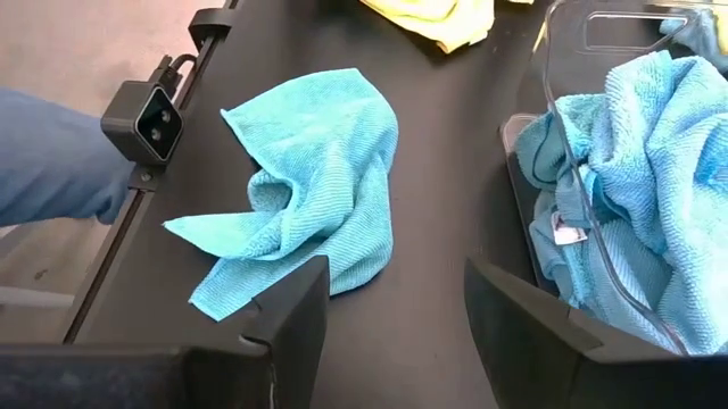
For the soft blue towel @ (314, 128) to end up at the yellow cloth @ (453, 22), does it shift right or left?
right
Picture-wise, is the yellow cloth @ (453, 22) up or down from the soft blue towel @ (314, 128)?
up
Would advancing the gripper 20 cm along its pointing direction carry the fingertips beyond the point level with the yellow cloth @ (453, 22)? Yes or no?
no
